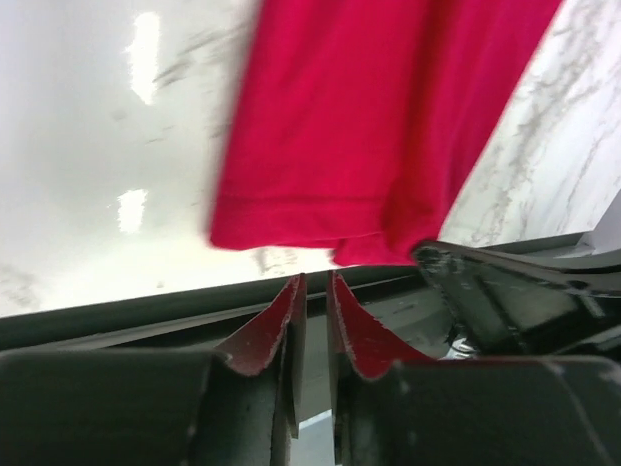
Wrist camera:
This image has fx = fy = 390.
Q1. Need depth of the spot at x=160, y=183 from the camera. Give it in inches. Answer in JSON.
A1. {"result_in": 6.1}

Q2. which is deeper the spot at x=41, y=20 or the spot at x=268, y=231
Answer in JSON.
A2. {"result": "spot at x=268, y=231"}

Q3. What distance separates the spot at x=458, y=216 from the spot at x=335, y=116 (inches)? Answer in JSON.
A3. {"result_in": 6.7}

